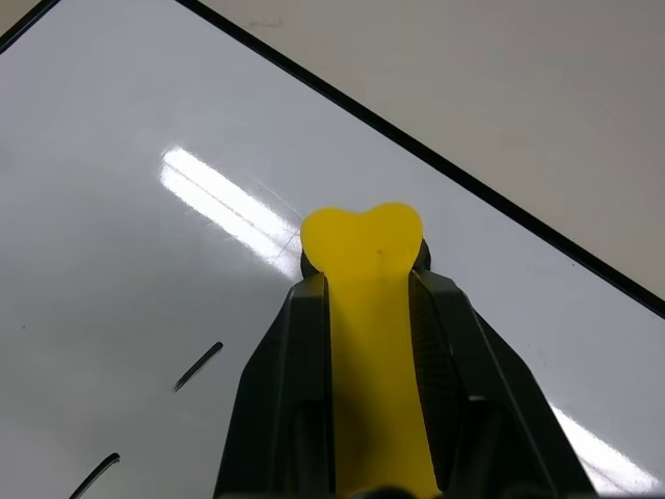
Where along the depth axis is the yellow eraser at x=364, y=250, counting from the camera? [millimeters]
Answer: 103 millimeters from the camera.
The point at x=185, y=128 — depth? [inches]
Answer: The depth is 5.4 inches.
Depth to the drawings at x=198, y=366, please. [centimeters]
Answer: Depth: 12.5 centimeters.
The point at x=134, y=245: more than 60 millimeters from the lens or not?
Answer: Yes.
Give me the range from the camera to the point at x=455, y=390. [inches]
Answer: 2.5 inches.
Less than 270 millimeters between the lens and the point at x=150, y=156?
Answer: Yes.
